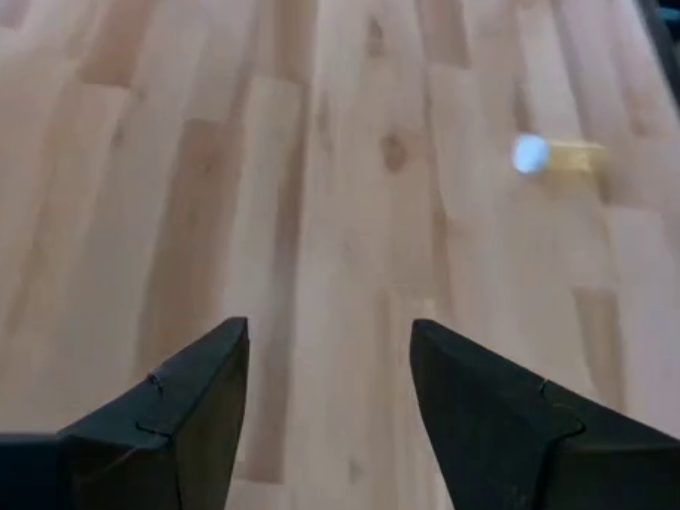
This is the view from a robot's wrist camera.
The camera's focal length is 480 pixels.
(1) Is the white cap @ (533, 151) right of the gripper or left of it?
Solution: Confirmed: right.
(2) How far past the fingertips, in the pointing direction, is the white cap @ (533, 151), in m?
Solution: About 0.251m along the axis.
